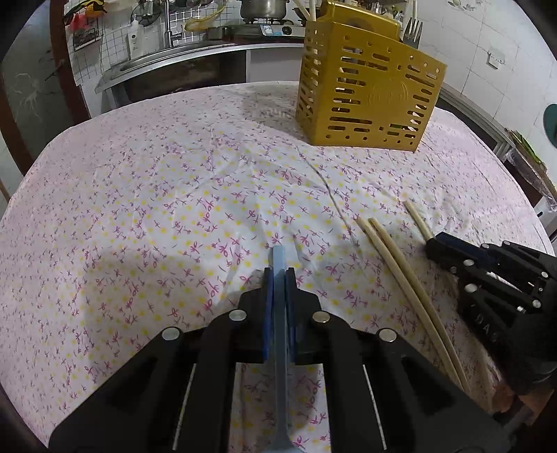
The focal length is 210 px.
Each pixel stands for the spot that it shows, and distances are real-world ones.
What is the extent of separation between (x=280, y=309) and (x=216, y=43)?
1.128m

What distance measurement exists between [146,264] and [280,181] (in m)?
0.120

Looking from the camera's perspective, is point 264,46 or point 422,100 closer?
point 422,100

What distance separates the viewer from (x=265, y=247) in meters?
0.138

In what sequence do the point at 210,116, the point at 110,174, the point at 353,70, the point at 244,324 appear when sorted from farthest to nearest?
the point at 210,116
the point at 110,174
the point at 353,70
the point at 244,324

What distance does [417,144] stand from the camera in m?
0.224

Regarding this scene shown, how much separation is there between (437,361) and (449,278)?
0.224 ft

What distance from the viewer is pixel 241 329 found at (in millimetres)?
69

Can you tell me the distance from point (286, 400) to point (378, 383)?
0.059 m

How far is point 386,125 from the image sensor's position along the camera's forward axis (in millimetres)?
199

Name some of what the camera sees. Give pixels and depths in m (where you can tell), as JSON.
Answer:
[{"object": "fork", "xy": [412, 29]}, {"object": "kitchen counter", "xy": [196, 51], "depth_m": 0.562}, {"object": "light blue utensil handle", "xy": [278, 260], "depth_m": 0.131}]

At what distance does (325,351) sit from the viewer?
2.37 inches

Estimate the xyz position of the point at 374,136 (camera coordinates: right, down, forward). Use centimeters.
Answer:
(10.7, -9.6, 20.9)

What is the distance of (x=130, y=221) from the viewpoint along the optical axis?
14.1 cm

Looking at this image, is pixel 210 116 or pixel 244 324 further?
pixel 210 116

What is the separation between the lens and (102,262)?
0.386 ft

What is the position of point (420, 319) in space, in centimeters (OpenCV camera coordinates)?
(9.5, 6.5, 11.0)

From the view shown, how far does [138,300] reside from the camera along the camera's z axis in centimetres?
10.9
